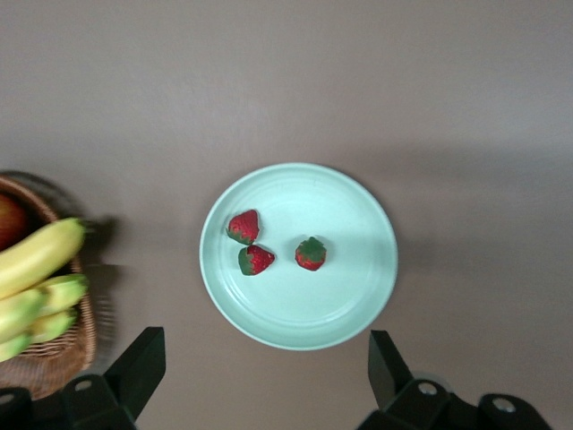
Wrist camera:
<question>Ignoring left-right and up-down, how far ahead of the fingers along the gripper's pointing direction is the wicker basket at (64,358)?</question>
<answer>9.8 inches forward.</answer>
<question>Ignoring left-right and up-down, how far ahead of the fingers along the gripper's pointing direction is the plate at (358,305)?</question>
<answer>7.7 inches forward.</answer>
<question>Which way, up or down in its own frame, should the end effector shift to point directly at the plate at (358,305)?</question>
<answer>Down.</answer>
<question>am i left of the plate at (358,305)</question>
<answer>Yes</answer>
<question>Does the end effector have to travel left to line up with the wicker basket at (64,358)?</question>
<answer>Yes</answer>
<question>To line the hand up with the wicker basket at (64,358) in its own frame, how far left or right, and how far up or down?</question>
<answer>10.6 inches left, then 5.3 inches down.</answer>
